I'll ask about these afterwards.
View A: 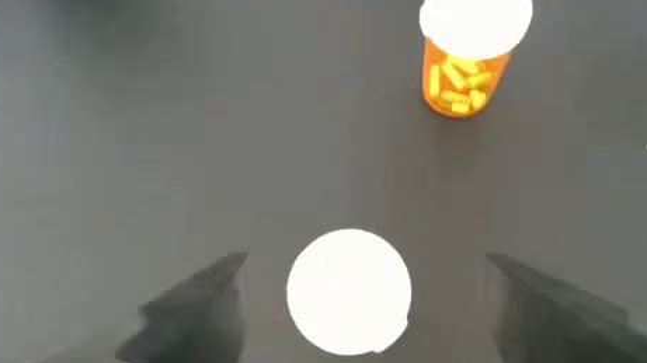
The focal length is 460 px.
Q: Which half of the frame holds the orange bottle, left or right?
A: right
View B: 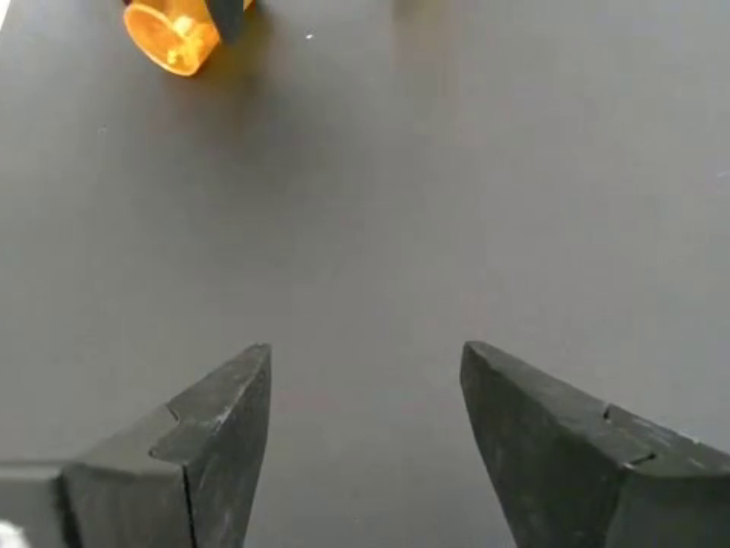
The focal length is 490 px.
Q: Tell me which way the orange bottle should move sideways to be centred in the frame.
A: right
